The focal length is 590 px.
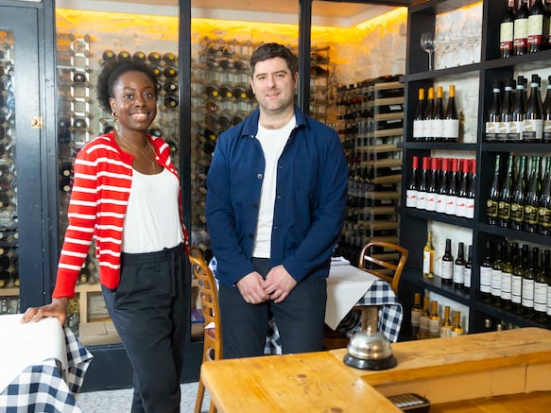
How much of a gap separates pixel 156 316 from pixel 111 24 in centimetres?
210

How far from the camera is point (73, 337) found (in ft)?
6.17

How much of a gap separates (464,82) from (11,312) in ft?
9.74

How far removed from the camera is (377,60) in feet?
12.8

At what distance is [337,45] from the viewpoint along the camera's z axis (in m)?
3.83

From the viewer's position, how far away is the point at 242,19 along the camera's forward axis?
3.70 meters

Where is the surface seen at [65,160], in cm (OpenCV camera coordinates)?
(-121, -27, 341)

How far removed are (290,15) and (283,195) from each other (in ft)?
6.17

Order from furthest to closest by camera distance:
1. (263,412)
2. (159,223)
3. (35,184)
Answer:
(35,184)
(159,223)
(263,412)

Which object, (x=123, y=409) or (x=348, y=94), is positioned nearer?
(x=123, y=409)

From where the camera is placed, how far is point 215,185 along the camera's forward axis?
2.35 metres

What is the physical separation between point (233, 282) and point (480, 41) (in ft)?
6.49

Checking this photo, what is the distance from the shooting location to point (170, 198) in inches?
85.1

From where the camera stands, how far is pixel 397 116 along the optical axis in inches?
149

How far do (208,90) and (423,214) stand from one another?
4.94 ft

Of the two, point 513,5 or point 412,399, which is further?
point 513,5

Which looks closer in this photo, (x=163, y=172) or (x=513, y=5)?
(x=163, y=172)

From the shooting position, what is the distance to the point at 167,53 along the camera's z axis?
3.53 metres

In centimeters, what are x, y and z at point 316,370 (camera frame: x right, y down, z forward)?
(8, 34, 123)

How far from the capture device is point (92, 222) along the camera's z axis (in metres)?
2.04

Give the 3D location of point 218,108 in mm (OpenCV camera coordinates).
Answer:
(-354, -615, 3675)

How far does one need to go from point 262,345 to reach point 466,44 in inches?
82.1

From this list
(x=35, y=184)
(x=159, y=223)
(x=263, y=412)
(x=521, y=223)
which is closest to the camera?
(x=263, y=412)
